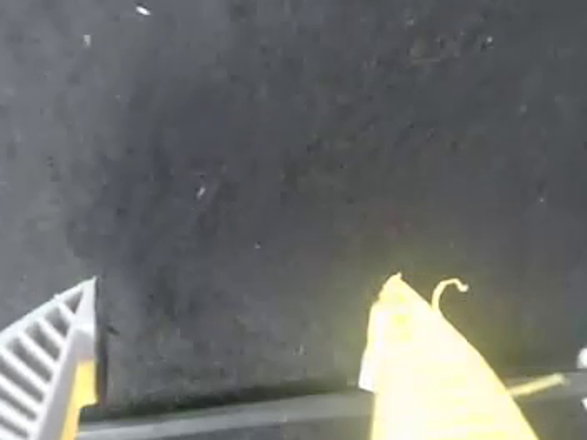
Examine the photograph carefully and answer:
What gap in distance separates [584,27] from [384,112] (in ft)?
0.11

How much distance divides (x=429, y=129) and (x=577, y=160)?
2.5 centimetres

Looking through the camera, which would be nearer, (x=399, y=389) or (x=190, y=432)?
(x=399, y=389)

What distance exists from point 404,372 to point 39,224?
6.5 cm

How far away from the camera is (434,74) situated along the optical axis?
12.9 centimetres

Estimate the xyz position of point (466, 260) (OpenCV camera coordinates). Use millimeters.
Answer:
(29, 7, 137)

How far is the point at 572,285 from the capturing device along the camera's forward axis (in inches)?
5.51

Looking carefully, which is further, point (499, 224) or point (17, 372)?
point (499, 224)

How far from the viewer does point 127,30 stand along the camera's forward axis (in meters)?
0.12

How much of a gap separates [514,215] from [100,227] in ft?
0.23

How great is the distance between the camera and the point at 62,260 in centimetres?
12.8

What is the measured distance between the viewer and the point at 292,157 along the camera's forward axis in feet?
0.42

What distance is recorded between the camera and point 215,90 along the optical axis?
0.411ft

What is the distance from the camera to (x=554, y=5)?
12.9 centimetres

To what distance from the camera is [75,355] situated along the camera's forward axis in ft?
0.34

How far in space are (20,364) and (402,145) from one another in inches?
2.80

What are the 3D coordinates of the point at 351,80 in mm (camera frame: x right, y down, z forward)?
(9, -23, 128)

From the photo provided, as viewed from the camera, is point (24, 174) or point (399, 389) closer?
point (399, 389)

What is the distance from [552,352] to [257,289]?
0.173ft

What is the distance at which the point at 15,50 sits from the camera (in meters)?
0.12

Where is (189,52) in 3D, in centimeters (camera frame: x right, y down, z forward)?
(-1.7, -2.8, 12.3)
